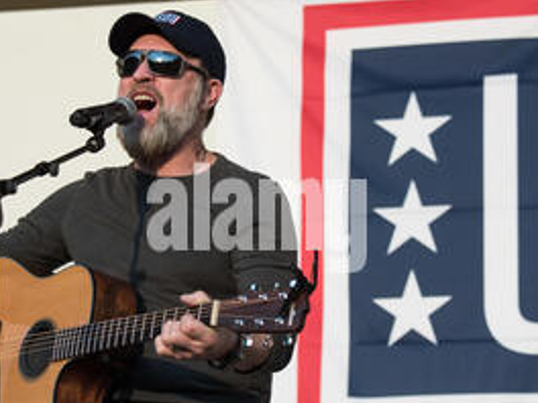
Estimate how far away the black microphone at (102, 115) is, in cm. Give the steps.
Edge pixels: (70, 123), (136, 107)
True size parallel to the image plane ≈ 16.9 cm
Size in the image = √((136 - 70)² + (123 - 107)²) = 68 px
Focal length ≈ 1430 px
Depth = focal length · true size / size in the image = 1430 · 16.9 / 68 = 355.4 cm
